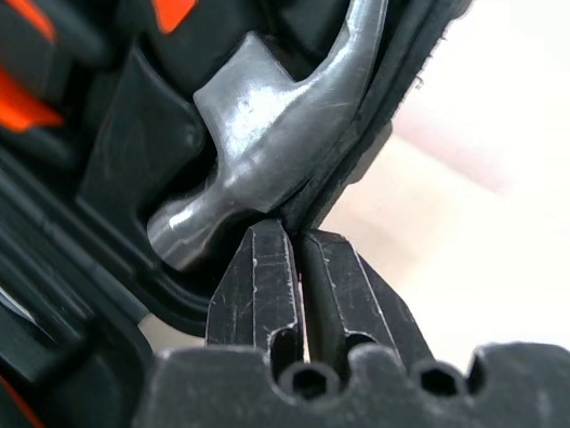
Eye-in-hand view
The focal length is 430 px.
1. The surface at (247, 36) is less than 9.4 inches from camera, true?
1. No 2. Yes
2
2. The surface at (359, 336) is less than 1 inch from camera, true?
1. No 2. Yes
1
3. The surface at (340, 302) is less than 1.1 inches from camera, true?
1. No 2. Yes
1
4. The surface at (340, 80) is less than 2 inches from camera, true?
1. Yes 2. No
2
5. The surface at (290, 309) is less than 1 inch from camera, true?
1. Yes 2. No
2
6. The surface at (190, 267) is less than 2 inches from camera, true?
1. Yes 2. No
2
